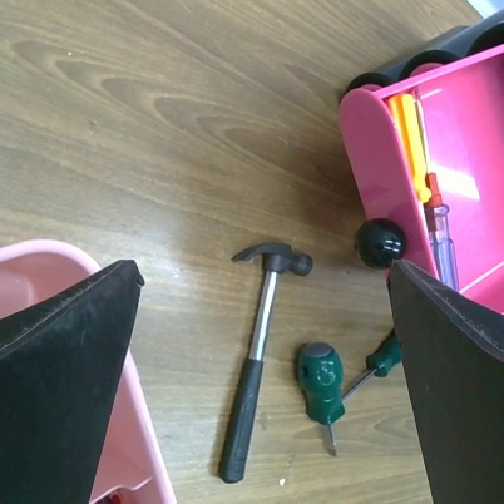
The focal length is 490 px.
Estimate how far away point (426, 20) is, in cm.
56.0
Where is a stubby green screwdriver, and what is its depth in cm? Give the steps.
Position in the image: (319, 359)
Edges: (305, 399), (342, 398)
Size in pixels = sqrt((342 - 305)^2 + (399 - 398)^2) = 37 px
Physical size ≈ 2.8 cm
Distance from the camera = focal length * physical size / size in pixels = 490 * 2.8 / 37 = 37.1 cm
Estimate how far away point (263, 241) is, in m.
0.373
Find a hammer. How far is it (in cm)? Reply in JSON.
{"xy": [280, 258], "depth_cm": 36.2}
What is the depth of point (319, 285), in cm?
40.8
